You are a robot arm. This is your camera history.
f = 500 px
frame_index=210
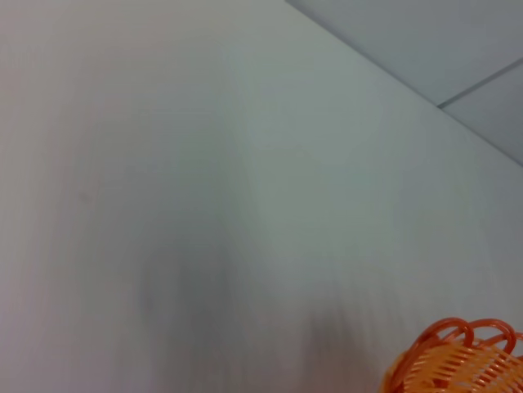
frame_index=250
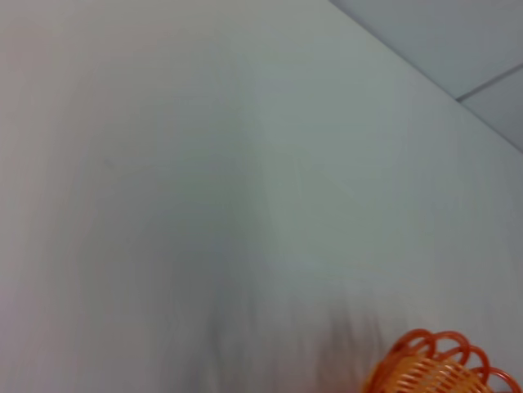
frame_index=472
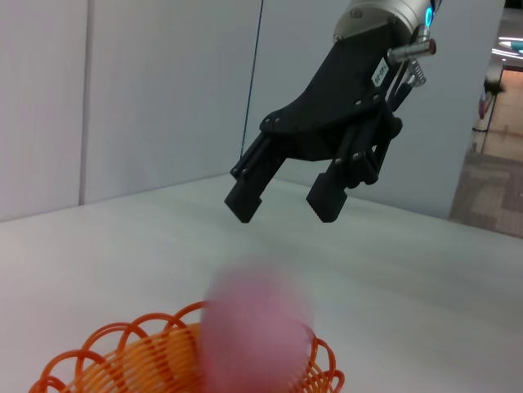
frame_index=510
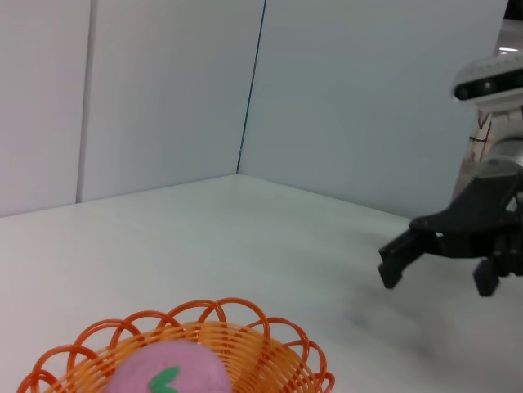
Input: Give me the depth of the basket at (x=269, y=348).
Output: 292mm.
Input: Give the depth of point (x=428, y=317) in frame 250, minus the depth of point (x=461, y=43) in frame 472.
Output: -396mm.
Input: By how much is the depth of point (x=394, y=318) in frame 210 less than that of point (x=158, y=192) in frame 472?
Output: 373mm.
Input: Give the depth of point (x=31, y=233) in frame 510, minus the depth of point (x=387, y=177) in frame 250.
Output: 128mm.
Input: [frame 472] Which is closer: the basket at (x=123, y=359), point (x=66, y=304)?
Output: The basket at (x=123, y=359).
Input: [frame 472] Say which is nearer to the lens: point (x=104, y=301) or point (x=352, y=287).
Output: Point (x=104, y=301).
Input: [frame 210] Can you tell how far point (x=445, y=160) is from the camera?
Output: 474mm.
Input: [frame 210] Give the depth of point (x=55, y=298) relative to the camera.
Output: 172mm.
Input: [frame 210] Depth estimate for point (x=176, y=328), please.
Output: 200mm.
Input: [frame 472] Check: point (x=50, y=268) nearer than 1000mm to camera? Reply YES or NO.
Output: YES.
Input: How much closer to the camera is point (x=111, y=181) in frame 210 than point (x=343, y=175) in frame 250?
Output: 99mm.
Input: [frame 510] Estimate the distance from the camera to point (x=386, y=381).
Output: 329mm.
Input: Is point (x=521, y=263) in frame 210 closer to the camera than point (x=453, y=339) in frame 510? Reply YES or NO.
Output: NO.
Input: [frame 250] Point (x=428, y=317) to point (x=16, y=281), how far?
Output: 244mm.
